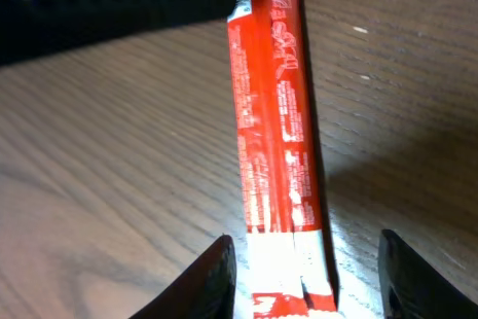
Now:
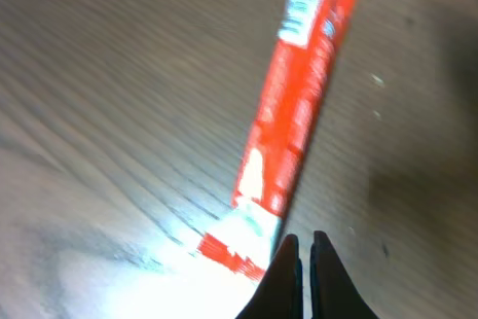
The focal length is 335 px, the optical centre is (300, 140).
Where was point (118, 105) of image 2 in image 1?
[96, 122]
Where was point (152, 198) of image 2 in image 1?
[141, 215]
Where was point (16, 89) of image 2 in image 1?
[18, 122]
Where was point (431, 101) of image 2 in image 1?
[442, 42]
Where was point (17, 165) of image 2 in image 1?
[33, 195]
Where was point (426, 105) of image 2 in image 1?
[435, 50]
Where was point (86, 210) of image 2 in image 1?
[90, 233]
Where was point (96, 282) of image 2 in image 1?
[110, 303]
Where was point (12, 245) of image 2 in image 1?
[44, 270]
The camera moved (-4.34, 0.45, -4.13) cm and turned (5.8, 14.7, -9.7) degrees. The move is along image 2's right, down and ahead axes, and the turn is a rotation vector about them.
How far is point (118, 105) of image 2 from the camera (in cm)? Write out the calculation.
In image 1: (96, 122)
Lens distortion: small
Without the rotation = (96, 122) rotated by (-5.8, -14.7, 9.7) degrees = (-40, 106)
Disparity in x = -40 - 118 = -158 px
Pixels from centre = -40 - 300 = -340 px
Depth = (focal length * move right - pixels from centre * move ahead) / disparity = (335 * (-4.34) - (-340) * (-4.13)) / (-158) = (-1453.9 - 1404.2) / (-158) = -2858.1 / (-158) = 18.1 cm
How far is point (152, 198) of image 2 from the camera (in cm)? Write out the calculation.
In image 1: (141, 215)
Lens distortion: small
Without the rotation = (141, 215) rotated by (-5.8, -14.7, 9.7) degrees = (-5, 227)
Disparity in x = -5 - 152 = -157 px
Pixels from centre = -5 - 300 = -305 px
Depth = (focal length * move right - pixels from centre * move ahead) / disparity = (335 * (-4.34) - (-305) * (-4.13)) / (-157) = (-1453.9 - 1259.65) / (-157) = -2713.55 / (-157) = 17.3 cm
